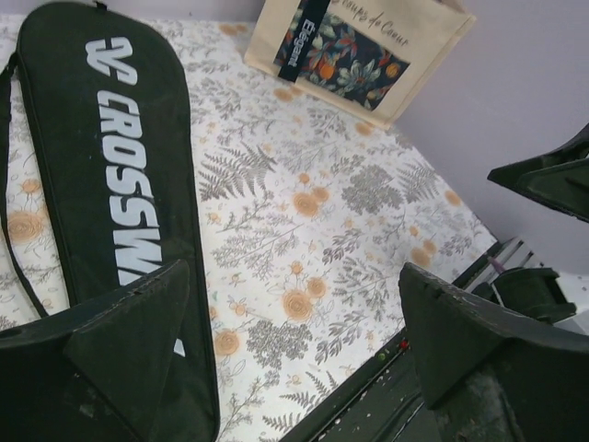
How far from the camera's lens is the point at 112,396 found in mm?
89

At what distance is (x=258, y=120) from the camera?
63.5 centimetres

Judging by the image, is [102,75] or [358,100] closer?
[102,75]

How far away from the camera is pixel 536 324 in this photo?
8.7 centimetres

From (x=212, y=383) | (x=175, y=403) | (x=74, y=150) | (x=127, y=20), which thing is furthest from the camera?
(x=127, y=20)

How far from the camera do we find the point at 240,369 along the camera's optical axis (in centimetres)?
39.5

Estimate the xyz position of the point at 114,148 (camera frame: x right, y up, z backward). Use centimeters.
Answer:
(-22.8, 9.5, -44.8)

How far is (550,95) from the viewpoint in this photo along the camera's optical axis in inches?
25.43

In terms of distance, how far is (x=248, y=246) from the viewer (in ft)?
1.591

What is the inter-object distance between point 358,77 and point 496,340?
703 millimetres

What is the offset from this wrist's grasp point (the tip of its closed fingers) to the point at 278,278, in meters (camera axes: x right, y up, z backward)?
(-0.021, -0.052, -0.328)

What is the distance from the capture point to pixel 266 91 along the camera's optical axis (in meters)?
0.691

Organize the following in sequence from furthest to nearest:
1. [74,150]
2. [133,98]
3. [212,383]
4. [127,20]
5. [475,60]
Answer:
1. [475,60]
2. [127,20]
3. [133,98]
4. [74,150]
5. [212,383]

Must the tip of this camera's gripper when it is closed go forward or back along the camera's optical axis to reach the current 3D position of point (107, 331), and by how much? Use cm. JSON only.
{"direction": "back", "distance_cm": 6.4}

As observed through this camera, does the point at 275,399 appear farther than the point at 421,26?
No

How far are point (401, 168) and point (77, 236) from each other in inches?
23.21

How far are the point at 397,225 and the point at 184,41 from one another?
1.715ft

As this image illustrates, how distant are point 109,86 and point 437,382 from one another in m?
0.554

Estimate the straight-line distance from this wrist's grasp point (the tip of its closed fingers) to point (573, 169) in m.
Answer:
0.285

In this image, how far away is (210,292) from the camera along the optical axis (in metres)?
0.428

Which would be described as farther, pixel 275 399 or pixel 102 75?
pixel 102 75

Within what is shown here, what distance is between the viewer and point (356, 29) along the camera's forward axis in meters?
0.638

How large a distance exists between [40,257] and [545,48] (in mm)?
830

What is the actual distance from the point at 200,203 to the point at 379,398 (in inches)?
13.51

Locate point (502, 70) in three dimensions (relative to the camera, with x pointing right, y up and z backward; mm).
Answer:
(398, 296, -682)

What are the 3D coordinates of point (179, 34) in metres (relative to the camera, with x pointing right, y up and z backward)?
(-0.223, 0.362, -0.679)

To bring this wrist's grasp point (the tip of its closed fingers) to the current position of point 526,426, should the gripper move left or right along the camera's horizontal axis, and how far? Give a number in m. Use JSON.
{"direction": "right", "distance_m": 0.047}
